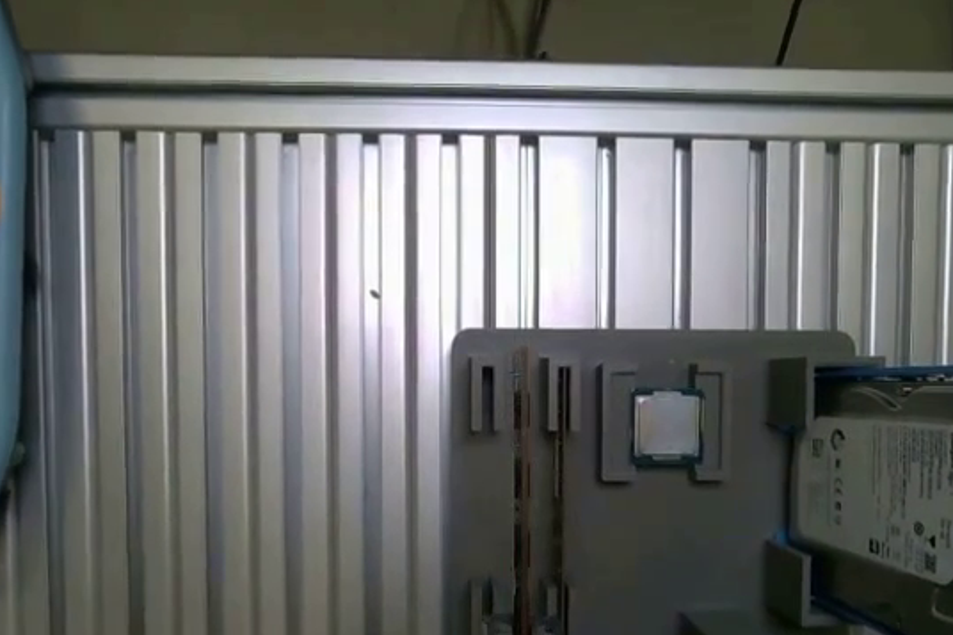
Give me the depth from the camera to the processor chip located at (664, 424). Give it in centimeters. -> 34.0 centimeters.
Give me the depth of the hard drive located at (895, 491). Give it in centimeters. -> 27.2 centimeters.
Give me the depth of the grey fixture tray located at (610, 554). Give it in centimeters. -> 35.3 centimeters.
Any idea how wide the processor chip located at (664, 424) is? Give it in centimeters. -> 3.2 centimeters.
